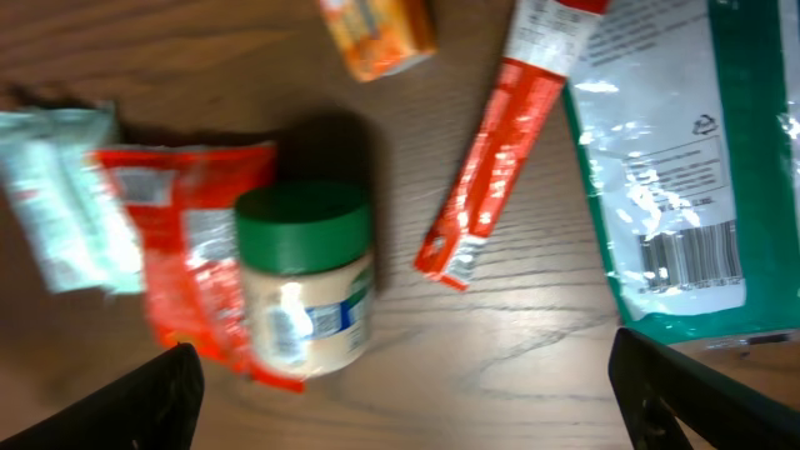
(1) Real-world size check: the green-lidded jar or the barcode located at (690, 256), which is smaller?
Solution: The barcode
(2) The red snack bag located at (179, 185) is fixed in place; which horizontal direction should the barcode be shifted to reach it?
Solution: Left
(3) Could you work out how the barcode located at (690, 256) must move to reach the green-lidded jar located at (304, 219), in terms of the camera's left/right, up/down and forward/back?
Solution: 17.2 centimetres to the left, then 1.7 centimetres up, then 0.7 centimetres back
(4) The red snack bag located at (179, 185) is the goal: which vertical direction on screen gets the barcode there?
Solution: Up
